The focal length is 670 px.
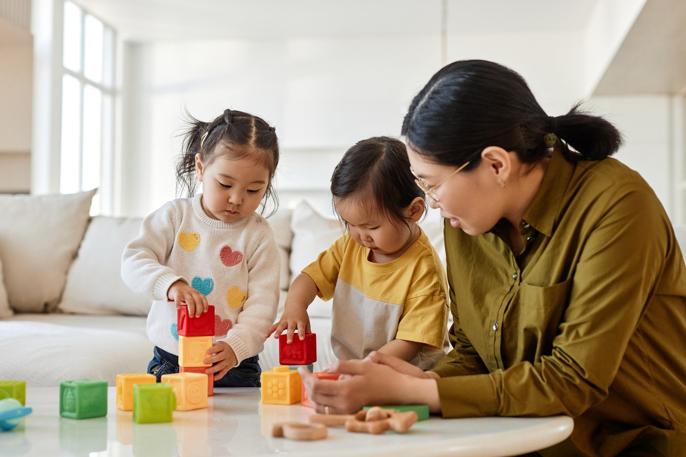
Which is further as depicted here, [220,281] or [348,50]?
[348,50]

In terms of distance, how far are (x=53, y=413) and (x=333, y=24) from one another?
605cm

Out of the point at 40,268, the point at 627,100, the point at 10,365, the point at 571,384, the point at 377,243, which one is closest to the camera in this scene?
the point at 571,384

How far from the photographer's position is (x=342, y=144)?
6.82 meters

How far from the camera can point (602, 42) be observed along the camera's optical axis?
5598 millimetres

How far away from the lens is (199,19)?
21.4 feet

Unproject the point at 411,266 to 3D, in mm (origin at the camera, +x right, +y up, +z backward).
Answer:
(149, -83, -1466)

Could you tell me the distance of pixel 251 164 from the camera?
1467 millimetres

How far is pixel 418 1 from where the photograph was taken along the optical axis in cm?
595

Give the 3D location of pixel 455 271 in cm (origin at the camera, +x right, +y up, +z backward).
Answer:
(22, -9, -133)

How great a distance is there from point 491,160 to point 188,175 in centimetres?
88

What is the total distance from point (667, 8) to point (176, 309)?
3747 mm

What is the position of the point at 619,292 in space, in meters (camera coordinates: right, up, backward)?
(0.41, -0.09, -0.98)

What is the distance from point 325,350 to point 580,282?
56.0 inches

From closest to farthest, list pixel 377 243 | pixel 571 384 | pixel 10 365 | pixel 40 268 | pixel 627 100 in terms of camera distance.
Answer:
1. pixel 571 384
2. pixel 377 243
3. pixel 10 365
4. pixel 40 268
5. pixel 627 100

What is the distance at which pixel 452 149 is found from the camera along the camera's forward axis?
1074 mm

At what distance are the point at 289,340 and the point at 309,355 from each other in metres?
0.05

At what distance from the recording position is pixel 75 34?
20.2ft

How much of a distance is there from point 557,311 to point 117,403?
2.33 feet

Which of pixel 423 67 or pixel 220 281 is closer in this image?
pixel 220 281

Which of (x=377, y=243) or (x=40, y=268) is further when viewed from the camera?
(x=40, y=268)

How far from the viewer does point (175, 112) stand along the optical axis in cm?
710

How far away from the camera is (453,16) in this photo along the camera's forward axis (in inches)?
247
